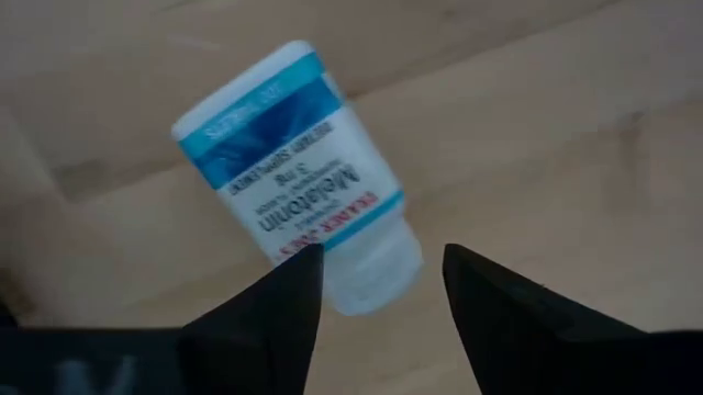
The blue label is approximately 49 mm in width.
